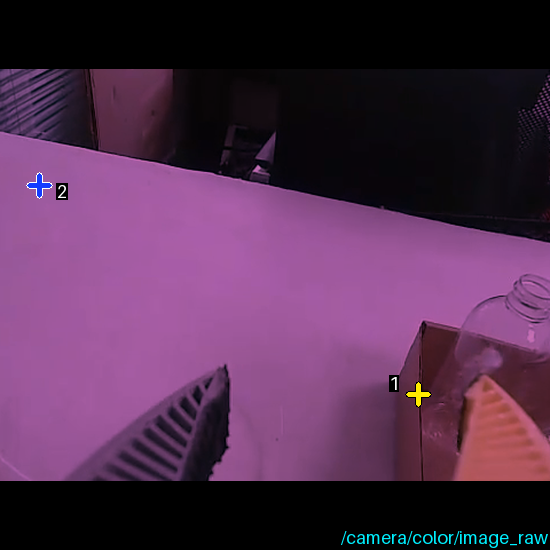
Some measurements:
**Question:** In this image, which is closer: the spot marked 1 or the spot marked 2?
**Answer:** The spot marked 1 is closer to the camera.

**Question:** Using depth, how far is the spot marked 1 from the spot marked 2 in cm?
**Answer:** Around 43.7 cm, point to point.

